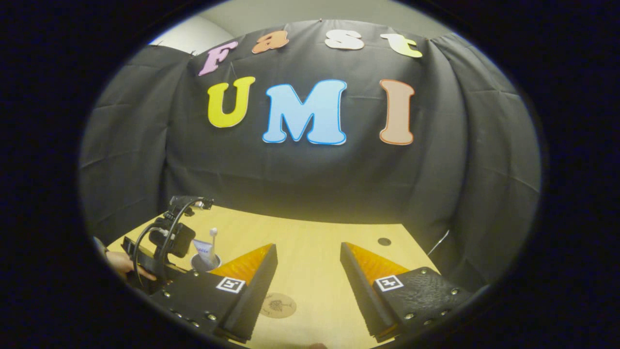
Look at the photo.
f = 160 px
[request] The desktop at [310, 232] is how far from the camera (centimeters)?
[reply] 59.8
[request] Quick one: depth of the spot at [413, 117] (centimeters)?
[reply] 50.4
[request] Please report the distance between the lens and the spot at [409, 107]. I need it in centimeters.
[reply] 49.4
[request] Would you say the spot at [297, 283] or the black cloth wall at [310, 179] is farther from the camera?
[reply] black cloth wall at [310, 179]
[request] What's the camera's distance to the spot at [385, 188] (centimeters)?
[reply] 61.0
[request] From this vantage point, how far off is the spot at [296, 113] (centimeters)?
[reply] 61.1
